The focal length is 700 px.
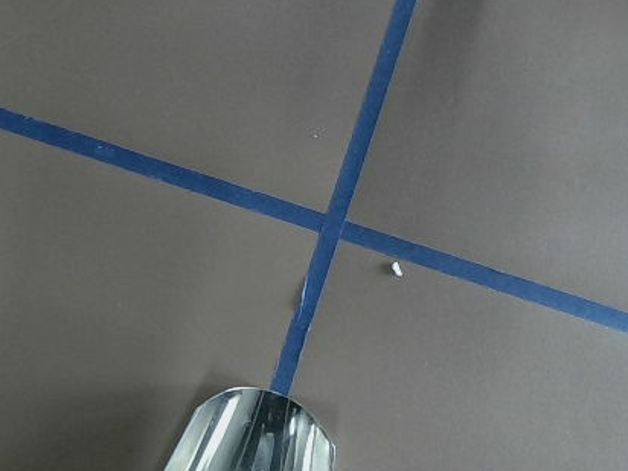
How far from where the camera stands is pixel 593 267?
0.369 meters

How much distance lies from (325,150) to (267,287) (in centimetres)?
7.6

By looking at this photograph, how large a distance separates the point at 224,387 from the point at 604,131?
0.237 m

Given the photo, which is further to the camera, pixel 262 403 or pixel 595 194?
pixel 595 194

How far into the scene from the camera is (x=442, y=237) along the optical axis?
36.3 centimetres

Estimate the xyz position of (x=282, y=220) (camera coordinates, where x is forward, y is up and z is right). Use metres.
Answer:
(0.357, 0.008, -0.016)

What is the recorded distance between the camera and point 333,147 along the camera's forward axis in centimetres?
36.2

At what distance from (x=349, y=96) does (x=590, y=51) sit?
0.426 ft

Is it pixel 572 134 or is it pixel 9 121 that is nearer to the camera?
pixel 9 121

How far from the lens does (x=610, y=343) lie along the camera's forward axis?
1.205 ft

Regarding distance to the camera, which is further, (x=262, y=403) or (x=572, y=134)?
(x=572, y=134)

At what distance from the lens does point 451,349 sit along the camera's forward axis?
36.0 centimetres

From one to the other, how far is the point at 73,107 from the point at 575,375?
289 mm

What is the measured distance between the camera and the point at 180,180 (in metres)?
0.354

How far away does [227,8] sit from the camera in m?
0.362

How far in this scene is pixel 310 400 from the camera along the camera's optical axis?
0.352 metres

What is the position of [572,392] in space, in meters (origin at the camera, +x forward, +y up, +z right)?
(0.364, -0.082, 0.134)

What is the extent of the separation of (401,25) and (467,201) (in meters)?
0.097

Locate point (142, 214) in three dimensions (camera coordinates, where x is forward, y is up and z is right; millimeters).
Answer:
(351, 11, -85)

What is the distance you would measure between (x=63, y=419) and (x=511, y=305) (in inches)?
9.17

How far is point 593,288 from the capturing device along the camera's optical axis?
0.368 metres
